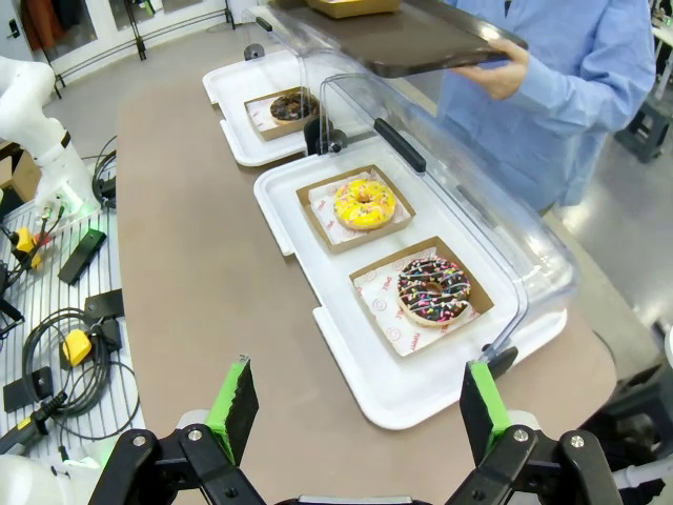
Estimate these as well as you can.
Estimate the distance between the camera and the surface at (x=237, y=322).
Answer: Maybe 49.0 cm.
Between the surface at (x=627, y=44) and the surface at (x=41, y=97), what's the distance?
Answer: It's about 109.7 cm.
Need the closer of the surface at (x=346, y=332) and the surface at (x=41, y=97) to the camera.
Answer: Pretty sure it's the surface at (x=346, y=332).
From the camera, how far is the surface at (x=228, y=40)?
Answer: That's 294.5 cm.
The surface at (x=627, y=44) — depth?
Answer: 36.1 cm from the camera.
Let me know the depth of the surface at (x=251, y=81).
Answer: 85.0 cm, roughly.
